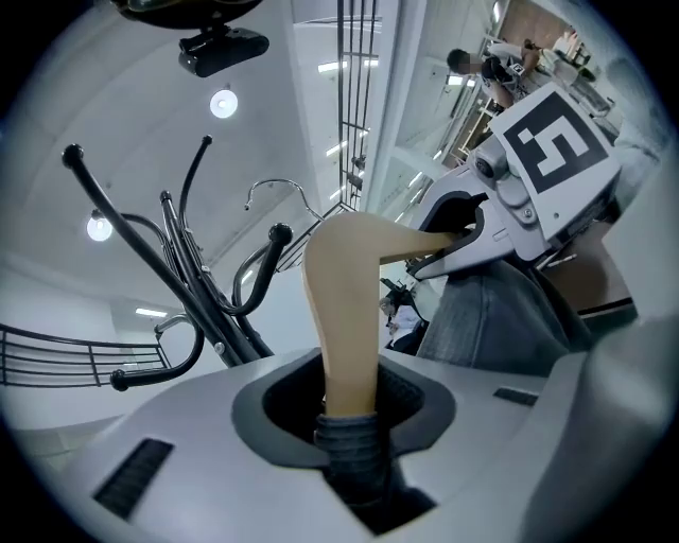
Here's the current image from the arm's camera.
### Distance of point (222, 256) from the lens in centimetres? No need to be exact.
About 474 centimetres.

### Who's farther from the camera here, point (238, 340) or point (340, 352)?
Point (238, 340).

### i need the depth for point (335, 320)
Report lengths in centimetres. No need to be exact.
About 9 centimetres.

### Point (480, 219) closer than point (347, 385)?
No.

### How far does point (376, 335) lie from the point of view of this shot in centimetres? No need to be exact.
About 9 centimetres.

